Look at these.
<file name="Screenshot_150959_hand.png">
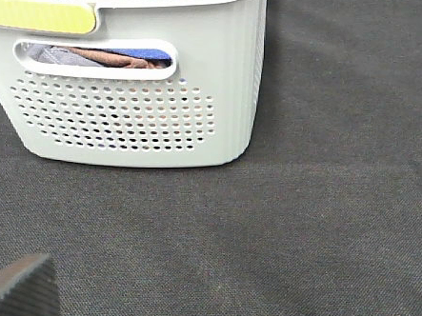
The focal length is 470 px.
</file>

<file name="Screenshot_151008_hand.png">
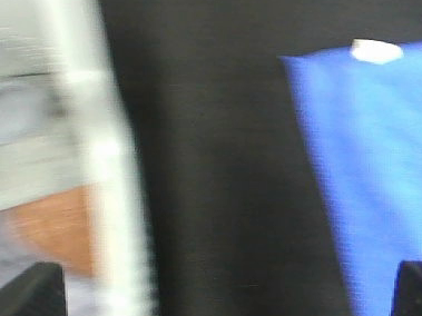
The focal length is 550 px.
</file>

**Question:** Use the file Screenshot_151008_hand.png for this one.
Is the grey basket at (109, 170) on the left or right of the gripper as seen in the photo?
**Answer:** left

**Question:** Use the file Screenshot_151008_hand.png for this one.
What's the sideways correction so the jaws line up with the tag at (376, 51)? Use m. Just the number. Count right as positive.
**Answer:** +0.12

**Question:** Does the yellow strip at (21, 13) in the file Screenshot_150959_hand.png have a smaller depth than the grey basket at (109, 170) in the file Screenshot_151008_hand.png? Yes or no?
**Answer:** No.

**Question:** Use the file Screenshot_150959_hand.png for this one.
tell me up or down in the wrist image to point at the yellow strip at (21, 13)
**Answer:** up

